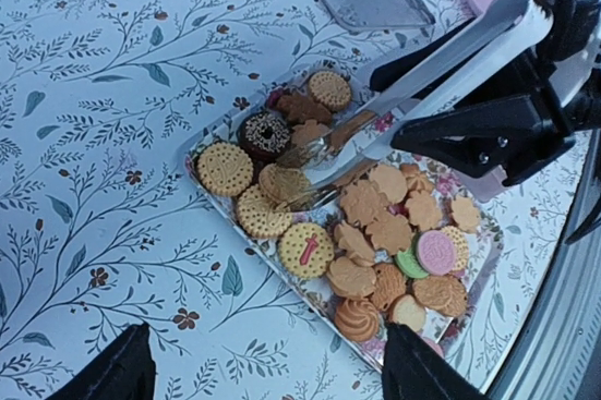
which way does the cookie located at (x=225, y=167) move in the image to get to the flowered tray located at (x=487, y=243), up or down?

down

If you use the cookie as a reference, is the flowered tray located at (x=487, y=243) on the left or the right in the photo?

right

